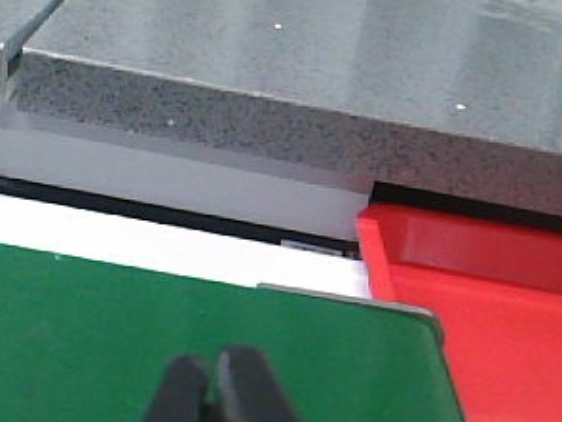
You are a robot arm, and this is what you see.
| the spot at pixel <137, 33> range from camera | 58 cm |
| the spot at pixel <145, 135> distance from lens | 54 cm |
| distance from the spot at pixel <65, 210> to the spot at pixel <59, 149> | 4 cm |
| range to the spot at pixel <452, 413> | 34 cm |
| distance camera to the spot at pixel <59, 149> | 55 cm |
